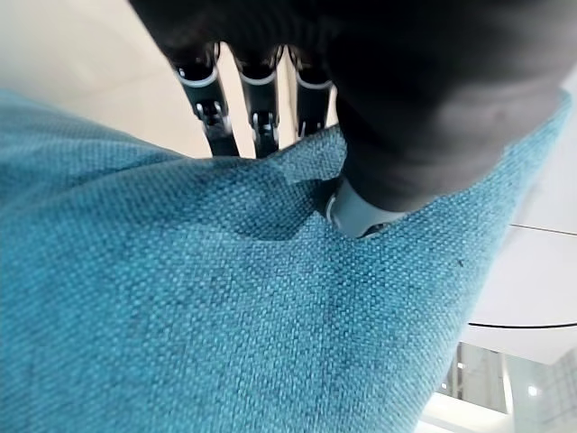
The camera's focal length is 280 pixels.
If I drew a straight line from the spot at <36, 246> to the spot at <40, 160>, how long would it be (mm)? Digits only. 38
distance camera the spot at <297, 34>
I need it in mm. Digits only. 63
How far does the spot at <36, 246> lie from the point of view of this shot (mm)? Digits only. 102
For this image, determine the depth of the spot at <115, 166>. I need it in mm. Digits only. 119
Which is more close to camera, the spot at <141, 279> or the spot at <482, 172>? spot at <482, 172>
